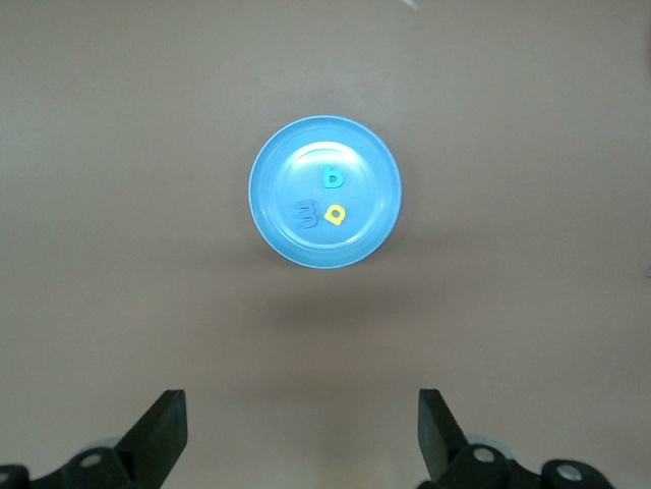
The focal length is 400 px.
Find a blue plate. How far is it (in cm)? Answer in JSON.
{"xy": [285, 174], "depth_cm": 52.1}
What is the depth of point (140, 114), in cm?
51.5
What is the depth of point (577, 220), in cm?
53.3
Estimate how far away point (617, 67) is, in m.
0.493
